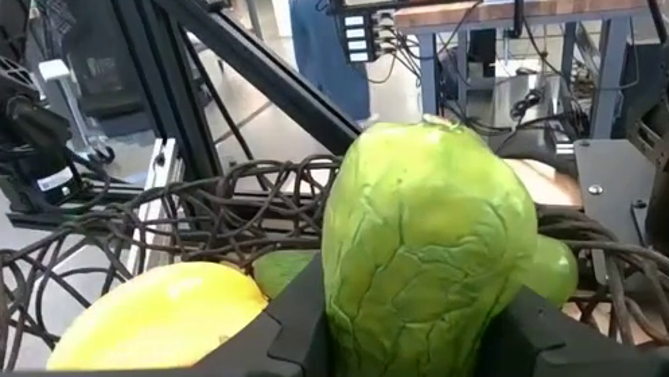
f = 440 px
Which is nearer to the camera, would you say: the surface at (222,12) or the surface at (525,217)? surface at (525,217)
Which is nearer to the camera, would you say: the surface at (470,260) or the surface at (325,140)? surface at (470,260)
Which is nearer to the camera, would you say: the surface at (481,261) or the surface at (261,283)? surface at (481,261)
